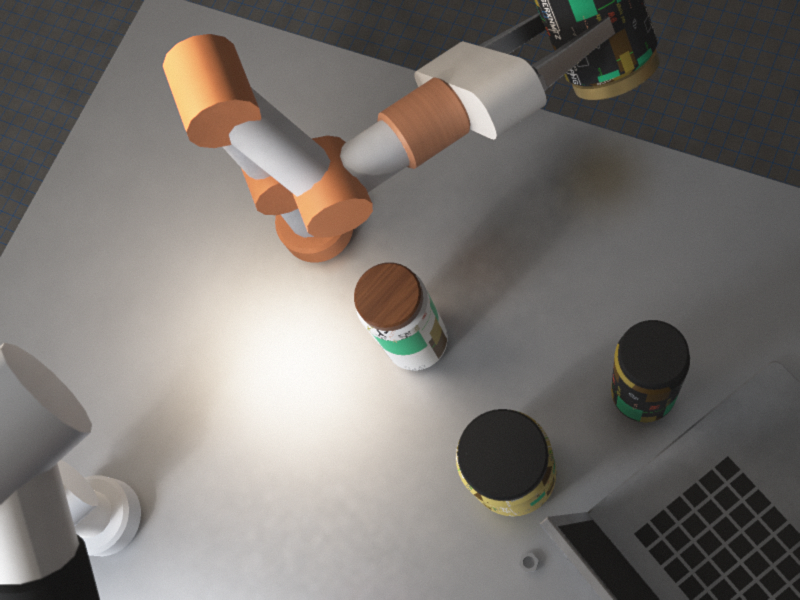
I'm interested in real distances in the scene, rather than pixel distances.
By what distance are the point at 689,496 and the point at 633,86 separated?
1.219ft

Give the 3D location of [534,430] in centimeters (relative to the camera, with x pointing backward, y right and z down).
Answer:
(-79.9, 11.2, 10.9)

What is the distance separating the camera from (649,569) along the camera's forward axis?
0.852 m

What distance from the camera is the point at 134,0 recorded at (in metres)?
2.196

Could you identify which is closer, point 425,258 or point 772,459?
point 772,459

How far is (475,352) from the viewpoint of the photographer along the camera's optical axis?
954mm

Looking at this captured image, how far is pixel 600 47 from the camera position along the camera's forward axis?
83.1cm

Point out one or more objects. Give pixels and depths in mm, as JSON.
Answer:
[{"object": "jar", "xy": [649, 370], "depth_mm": 767}]

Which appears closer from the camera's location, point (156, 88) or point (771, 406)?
point (771, 406)

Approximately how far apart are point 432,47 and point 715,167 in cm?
114.7

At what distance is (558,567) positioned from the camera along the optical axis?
87.8 cm

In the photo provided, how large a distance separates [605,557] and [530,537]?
0.455ft

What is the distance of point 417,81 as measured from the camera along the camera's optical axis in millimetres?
887

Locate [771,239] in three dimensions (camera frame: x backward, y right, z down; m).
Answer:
(-0.934, 0.362, -0.059)

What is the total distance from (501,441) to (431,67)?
338mm

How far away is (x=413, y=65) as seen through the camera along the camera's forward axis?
2008mm

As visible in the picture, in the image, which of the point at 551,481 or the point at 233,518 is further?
the point at 233,518

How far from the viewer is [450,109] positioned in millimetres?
807
